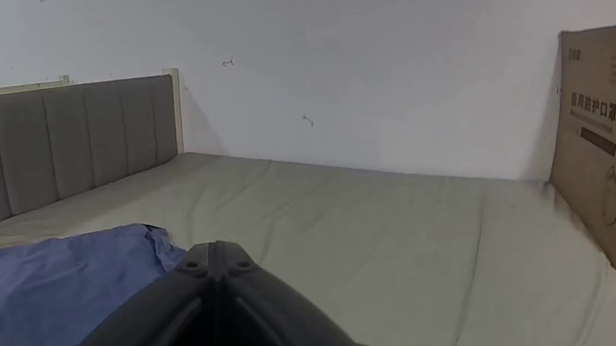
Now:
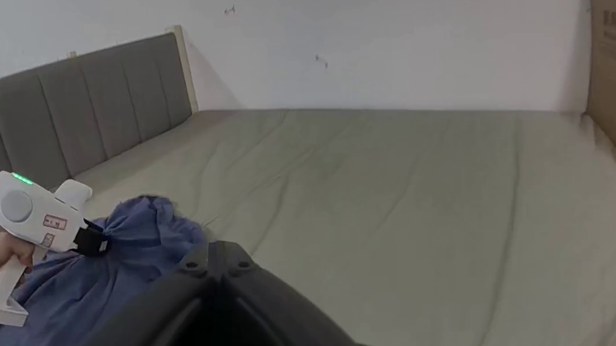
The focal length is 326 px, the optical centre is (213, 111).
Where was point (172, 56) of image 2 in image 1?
[167, 97]
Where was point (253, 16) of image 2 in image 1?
[250, 70]
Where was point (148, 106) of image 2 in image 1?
[139, 141]
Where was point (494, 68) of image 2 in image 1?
[467, 137]
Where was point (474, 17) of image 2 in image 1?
[453, 91]
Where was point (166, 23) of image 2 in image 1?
[164, 65]
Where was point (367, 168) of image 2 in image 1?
[345, 220]
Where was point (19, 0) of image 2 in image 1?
[19, 14]
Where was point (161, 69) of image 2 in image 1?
[156, 108]
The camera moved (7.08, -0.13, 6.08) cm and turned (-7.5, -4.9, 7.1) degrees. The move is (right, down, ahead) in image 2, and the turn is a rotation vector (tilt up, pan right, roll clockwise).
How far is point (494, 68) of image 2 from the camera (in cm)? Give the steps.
Match in image 1: (467, 137)
Lens distortion: too large to triangulate
Depth by eye ≈ 73.3 cm
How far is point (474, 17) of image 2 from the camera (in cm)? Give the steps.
Match in image 1: (453, 91)
Lens distortion: too large to triangulate
Depth by eye ≈ 73.1 cm
